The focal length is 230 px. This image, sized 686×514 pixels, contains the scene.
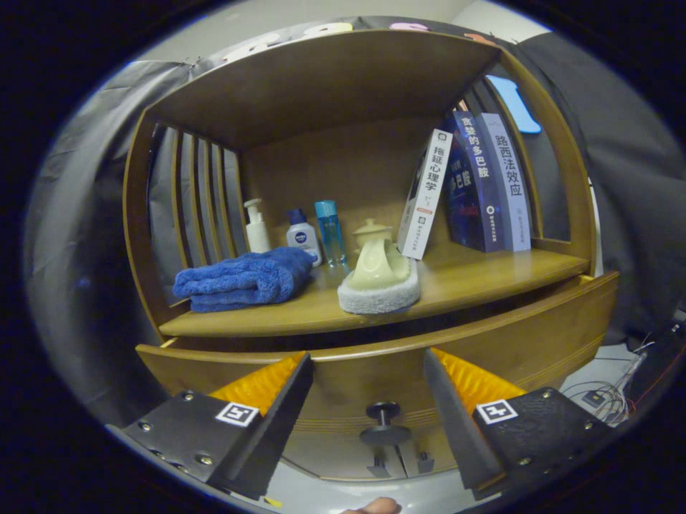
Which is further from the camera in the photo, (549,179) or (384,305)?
(549,179)

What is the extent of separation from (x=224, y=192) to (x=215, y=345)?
37.9 centimetres

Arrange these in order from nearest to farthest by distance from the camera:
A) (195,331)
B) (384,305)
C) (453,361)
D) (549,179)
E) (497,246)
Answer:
(453,361), (384,305), (195,331), (497,246), (549,179)

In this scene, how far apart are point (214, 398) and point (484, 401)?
0.115m

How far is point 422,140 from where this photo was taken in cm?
47.8

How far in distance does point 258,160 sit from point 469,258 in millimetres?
545

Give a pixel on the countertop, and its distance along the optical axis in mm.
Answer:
[481, 283], 196 mm

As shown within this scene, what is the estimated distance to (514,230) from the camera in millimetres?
266

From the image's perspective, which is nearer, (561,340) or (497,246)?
(561,340)

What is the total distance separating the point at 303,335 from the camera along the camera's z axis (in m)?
0.194

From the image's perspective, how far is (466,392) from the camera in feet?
0.259

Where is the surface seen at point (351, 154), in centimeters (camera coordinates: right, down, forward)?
(1.3, -27.8, 50.5)

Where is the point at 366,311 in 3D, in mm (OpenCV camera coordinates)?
(19, 52, 187)

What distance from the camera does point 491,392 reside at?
7.2 centimetres

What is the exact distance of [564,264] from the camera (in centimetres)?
17.2

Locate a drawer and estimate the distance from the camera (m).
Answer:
(538, 335), 0.126 m

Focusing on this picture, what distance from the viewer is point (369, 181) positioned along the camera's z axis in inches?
20.16

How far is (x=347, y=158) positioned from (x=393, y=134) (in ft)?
0.431

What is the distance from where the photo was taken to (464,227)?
37.2 cm
